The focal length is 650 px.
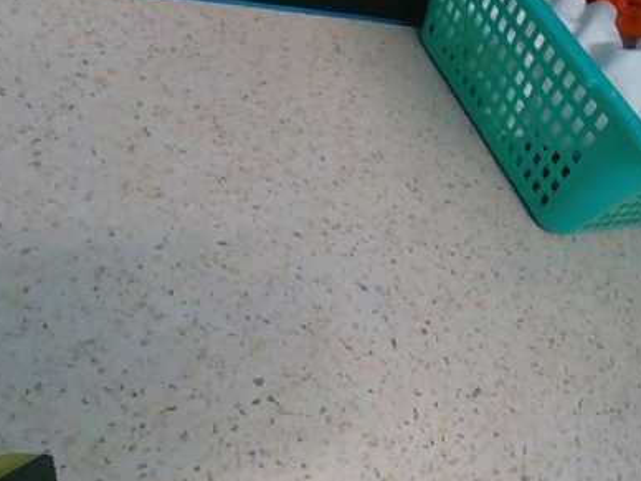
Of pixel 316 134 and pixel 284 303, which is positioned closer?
pixel 284 303

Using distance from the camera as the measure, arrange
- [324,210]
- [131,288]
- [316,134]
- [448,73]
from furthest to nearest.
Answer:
1. [448,73]
2. [316,134]
3. [324,210]
4. [131,288]

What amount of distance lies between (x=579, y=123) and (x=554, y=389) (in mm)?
146

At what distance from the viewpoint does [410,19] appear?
52.0 centimetres

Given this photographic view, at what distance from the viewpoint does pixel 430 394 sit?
293 millimetres

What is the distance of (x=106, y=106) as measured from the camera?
32.6 cm

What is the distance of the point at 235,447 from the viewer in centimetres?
24.4

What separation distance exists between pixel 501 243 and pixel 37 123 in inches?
10.07

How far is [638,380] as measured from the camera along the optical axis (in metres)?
0.351

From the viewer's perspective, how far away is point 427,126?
422mm

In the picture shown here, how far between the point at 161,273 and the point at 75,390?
63mm

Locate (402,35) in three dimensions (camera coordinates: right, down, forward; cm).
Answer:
(6.2, -15.3, 48.2)

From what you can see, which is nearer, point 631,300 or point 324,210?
point 324,210

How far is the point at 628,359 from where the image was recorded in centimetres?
36.0

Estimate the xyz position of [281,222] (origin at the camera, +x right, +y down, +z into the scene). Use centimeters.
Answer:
(-1.9, -0.9, 32.3)

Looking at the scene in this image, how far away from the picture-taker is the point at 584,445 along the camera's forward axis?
308 millimetres

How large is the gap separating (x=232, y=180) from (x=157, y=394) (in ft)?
0.395

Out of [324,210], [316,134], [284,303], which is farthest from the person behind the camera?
[316,134]

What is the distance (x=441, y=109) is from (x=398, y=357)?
0.683 ft

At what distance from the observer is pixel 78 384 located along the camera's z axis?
23.7 centimetres

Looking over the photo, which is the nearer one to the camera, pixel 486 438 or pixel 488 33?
pixel 486 438

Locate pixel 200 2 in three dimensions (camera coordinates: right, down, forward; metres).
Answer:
(-0.074, -0.148, 0.409)

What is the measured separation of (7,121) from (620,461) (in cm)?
33.5
